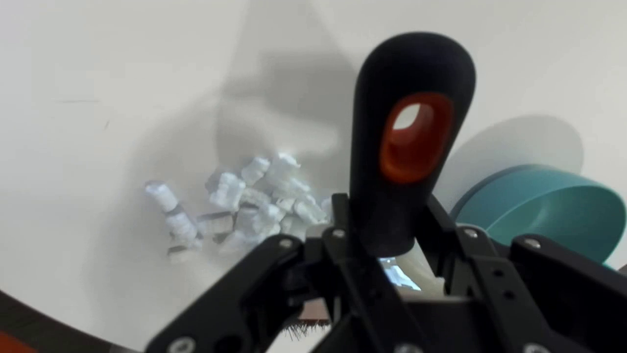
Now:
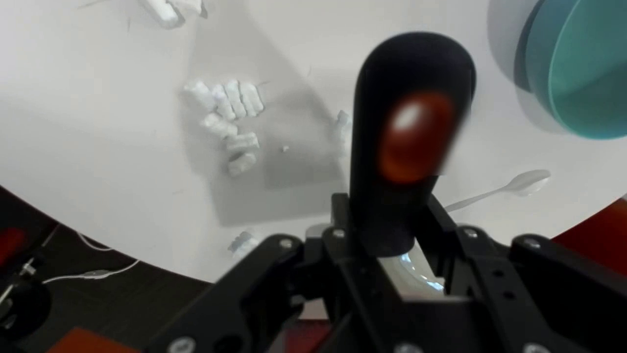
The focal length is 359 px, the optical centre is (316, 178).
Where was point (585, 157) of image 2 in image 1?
hidden
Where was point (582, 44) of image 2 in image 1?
[495, 225]
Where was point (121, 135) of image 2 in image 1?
[65, 211]
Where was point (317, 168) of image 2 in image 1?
hidden
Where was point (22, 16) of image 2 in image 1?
out of view
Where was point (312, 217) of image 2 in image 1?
hidden
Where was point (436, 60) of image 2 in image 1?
on the gripper
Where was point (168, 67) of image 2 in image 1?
[133, 168]
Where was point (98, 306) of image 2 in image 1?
out of view
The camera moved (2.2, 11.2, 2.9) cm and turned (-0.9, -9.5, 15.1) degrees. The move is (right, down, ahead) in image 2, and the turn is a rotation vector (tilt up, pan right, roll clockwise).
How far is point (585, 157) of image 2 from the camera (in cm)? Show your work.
In image 1: hidden, so can't triangulate
Estimated depth ≈ 43.5 cm
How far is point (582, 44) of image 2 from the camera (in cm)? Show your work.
In image 1: (495, 225)
Lens distortion: small
With the camera's turn undone = (495, 225) rotated by (0.9, 9.5, -15.1) degrees = (582, 162)
Shift in y = 162 − 44 = 118 px
Pixels from centre = 162 − 178 = -16 px
Depth = (focal length × move down − pixels from centre × move ahead) ÷ shift = (359 × 11.2 − (-16) × 2.9) ÷ 118 = (4020.8 − (-46.4)) ÷ 118 = 4067.2 ÷ 118 = 34.5 cm
